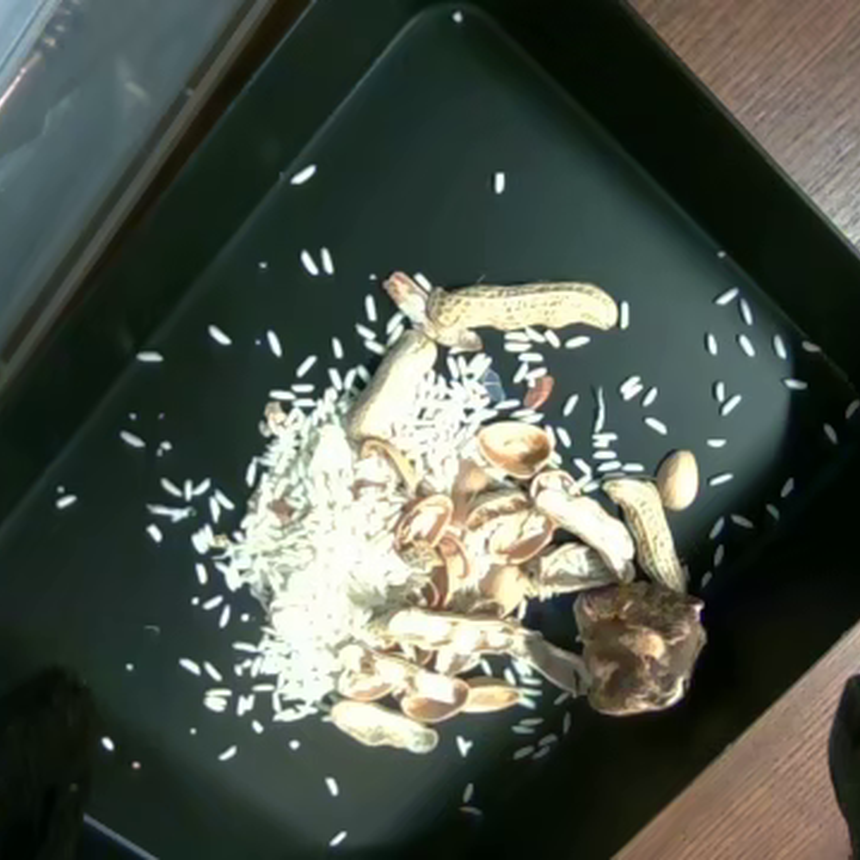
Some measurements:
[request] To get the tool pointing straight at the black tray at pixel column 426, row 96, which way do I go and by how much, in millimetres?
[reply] 9 mm left, then 66 mm up
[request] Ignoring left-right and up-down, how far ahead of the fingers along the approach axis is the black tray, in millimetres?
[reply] 141 mm
